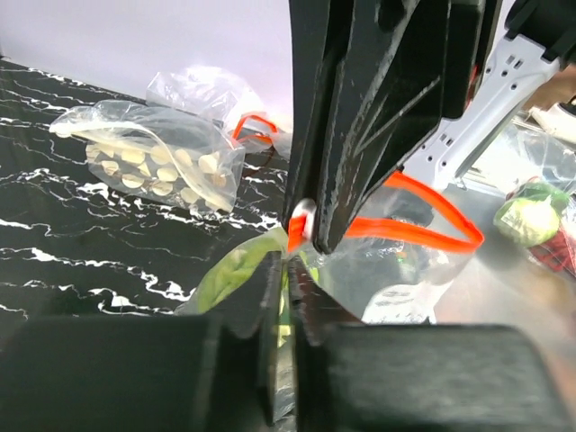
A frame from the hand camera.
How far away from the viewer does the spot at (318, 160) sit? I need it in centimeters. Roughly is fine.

13

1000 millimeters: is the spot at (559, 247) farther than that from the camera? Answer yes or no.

no

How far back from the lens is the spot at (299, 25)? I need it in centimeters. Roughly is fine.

12

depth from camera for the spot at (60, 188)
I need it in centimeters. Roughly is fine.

48

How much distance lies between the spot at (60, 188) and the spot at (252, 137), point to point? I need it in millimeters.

303

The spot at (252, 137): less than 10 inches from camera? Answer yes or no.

no

